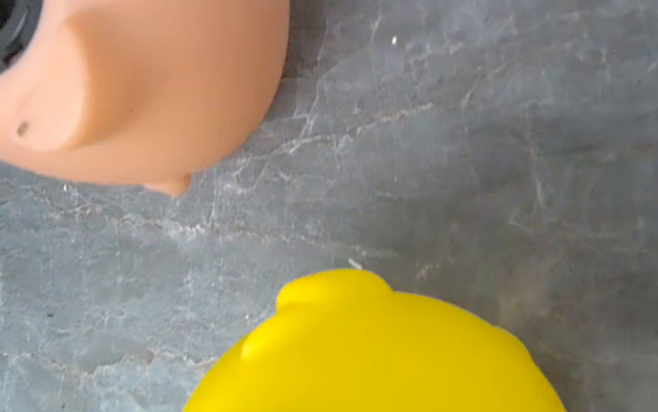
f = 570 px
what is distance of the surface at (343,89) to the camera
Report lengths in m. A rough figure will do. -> 0.20 metres
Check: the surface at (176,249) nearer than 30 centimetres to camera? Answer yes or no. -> yes
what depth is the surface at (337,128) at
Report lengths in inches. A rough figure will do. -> 8 inches
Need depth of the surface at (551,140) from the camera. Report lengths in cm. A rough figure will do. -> 17 centimetres
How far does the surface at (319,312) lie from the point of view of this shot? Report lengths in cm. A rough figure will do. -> 11 centimetres
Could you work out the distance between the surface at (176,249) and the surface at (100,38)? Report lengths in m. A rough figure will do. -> 0.11 metres
